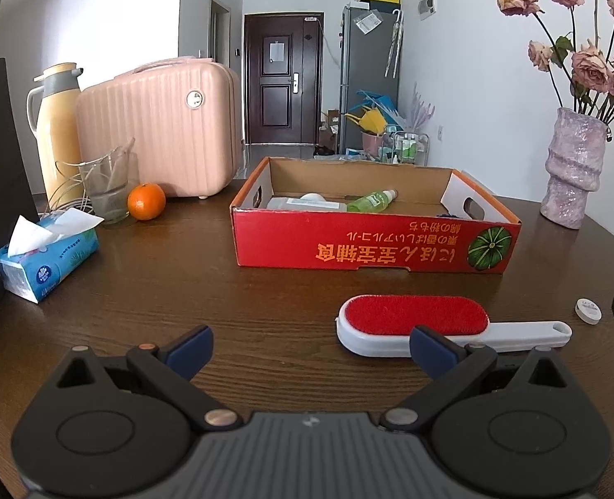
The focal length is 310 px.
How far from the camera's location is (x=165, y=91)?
400 millimetres

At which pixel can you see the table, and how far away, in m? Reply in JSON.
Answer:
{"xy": [190, 290], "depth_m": 0.297}

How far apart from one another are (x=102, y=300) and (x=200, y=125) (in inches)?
11.75

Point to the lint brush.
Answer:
[413, 324]

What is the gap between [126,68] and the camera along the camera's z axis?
2093 millimetres

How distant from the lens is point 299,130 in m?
4.49

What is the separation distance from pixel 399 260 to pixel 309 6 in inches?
186.12

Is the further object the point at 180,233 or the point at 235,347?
the point at 180,233

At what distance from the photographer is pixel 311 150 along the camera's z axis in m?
4.24

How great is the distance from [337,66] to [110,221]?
14.712ft

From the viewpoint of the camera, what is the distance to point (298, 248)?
318 mm

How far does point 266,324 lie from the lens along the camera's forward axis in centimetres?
26.0

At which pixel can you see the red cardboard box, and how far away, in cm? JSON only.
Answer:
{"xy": [371, 240], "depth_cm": 30.9}

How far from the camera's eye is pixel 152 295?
0.29 metres

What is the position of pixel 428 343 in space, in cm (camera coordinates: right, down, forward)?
(4.9, 3.8, 11.4)

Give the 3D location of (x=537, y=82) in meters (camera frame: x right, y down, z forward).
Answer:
(0.796, -0.582, 0.729)

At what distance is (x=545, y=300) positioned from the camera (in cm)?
28.0

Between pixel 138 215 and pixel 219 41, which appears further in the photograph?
pixel 219 41

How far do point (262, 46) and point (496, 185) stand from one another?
13.633ft

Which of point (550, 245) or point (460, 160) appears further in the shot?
point (460, 160)
